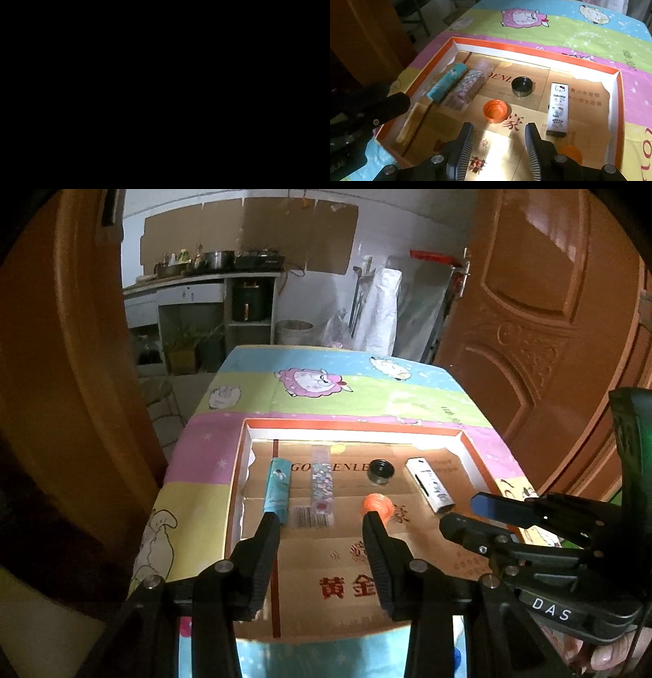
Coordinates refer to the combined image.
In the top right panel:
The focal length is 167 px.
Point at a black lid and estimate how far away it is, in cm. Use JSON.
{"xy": [523, 85], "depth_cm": 23.3}
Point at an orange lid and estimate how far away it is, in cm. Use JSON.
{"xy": [495, 111], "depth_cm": 21.2}
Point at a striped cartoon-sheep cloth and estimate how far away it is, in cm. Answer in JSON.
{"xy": [558, 20], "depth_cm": 35.8}
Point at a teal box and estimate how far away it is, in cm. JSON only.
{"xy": [447, 85], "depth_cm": 24.7}
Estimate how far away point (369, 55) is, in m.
0.234
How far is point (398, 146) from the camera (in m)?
0.201
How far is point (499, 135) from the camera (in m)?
0.198
